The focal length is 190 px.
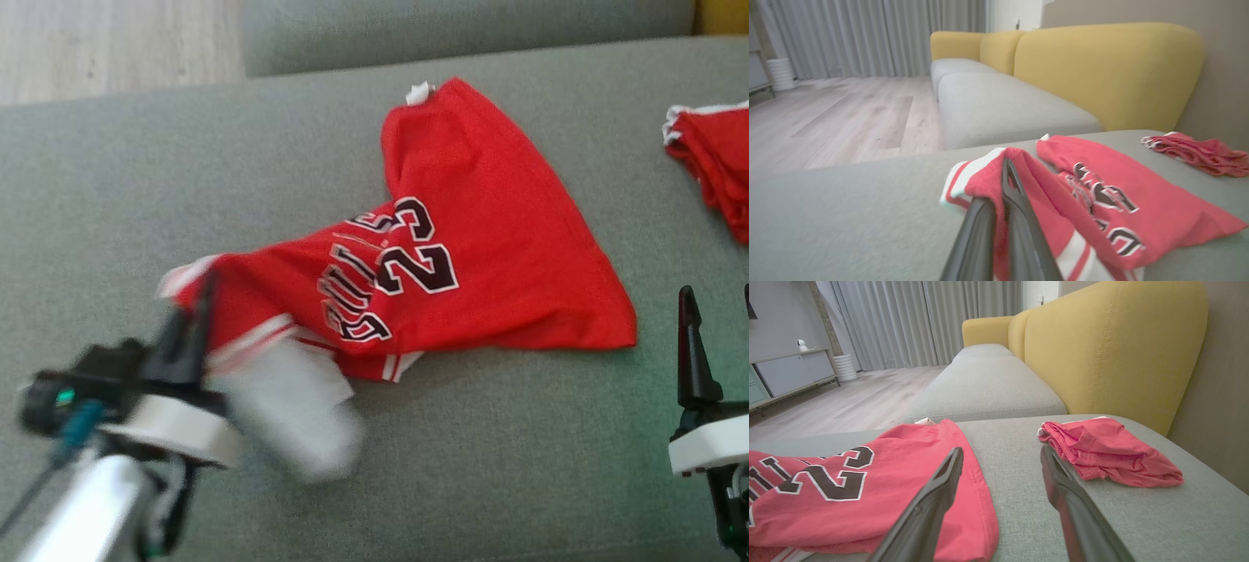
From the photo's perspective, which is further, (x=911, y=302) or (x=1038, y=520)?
(x=911, y=302)

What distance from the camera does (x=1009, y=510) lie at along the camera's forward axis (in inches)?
8.60

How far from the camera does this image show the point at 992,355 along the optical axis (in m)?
1.491

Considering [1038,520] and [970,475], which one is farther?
[970,475]

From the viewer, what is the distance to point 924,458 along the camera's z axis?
294mm

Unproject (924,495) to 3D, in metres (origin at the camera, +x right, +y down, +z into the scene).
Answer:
(-0.030, 0.023, 0.077)

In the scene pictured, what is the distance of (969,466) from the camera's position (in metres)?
0.272

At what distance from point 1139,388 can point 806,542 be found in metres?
0.714

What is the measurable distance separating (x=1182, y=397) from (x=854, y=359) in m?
4.424

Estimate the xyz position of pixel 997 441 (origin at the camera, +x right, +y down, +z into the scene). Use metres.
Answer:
(-0.004, 0.007, 0.350)

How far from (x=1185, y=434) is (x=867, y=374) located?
3.960 meters

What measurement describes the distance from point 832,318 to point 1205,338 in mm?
4225

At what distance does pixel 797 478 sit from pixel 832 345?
359.6 centimetres

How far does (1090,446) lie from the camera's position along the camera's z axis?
239mm

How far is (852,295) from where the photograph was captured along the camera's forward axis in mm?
2968

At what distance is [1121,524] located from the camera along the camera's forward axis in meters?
0.199

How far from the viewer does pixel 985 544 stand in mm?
177

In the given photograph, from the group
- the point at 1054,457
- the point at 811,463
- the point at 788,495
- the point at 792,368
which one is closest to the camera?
the point at 1054,457

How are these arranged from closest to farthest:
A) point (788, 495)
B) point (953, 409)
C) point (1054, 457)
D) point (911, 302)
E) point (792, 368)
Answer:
point (1054, 457)
point (788, 495)
point (953, 409)
point (792, 368)
point (911, 302)

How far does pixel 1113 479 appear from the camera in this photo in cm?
24.4

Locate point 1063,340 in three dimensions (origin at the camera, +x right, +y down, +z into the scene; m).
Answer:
(0.233, -0.351, 0.693)

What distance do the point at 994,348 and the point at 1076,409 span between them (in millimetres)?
1621
